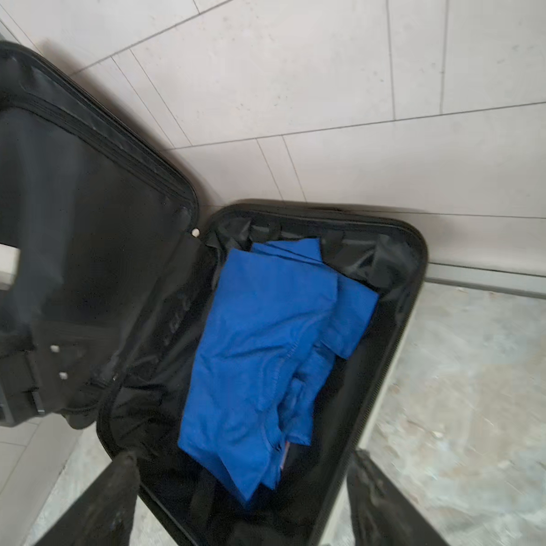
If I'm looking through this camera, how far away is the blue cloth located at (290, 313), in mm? Its depth is about 382 millimetres.
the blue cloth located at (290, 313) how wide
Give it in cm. 16.5 centimetres or so.
